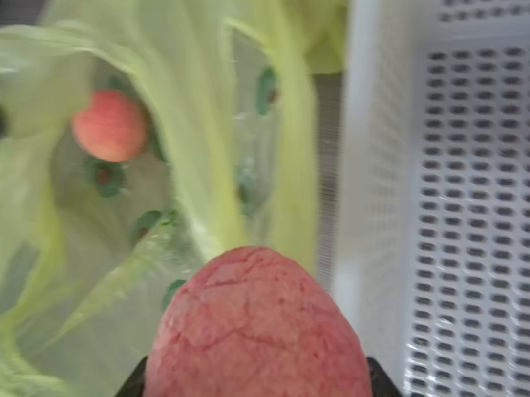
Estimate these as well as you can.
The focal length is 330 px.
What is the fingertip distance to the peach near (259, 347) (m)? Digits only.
0.033
